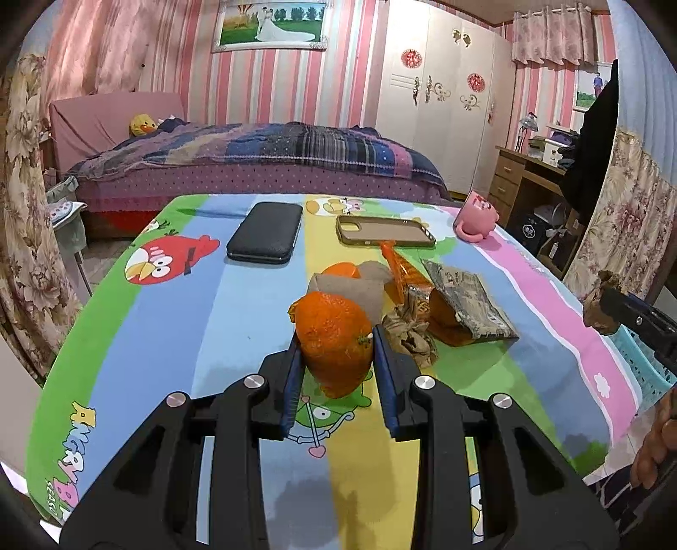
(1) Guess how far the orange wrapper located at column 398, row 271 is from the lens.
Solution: Approximately 10.7 inches.
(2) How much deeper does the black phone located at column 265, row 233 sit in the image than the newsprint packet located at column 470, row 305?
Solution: Something like 4.2 inches.
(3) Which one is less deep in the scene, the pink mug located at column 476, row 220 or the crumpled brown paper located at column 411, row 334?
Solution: The crumpled brown paper is nearer the lens.
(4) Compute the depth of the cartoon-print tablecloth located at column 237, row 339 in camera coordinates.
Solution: It's about 8.0 inches away.
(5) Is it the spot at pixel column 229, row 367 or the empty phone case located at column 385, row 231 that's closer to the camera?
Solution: The spot at pixel column 229, row 367 is closer to the camera.
